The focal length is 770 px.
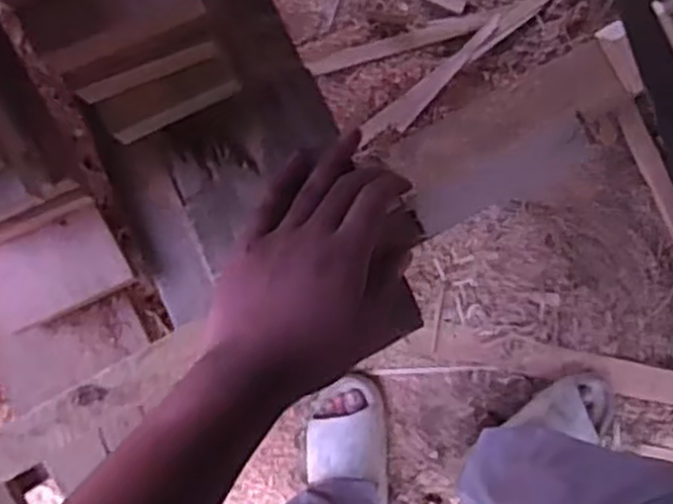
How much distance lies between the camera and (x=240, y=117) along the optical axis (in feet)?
1.83

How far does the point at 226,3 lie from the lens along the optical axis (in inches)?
22.15

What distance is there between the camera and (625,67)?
3.928 feet

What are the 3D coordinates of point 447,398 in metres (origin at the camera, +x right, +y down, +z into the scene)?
(0.197, 0.247, 1.301)

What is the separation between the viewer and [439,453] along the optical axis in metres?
1.32

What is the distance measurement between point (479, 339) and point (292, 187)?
31.95 inches

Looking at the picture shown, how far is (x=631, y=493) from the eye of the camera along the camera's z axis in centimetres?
77.2

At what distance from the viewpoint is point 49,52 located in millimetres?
406

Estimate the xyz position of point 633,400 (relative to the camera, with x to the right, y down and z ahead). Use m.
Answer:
(0.516, 0.259, 1.263)

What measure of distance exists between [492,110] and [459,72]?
85 millimetres

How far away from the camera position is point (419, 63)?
4.102 feet

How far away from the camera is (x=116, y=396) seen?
52.4 centimetres

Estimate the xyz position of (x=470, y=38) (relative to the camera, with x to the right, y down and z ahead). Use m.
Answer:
(0.231, -0.362, 1.262)

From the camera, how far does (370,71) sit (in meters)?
1.24

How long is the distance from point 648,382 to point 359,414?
49.6cm

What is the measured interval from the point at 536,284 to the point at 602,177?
0.22 meters

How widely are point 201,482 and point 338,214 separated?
17.6 centimetres

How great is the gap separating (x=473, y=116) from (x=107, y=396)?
2.769ft
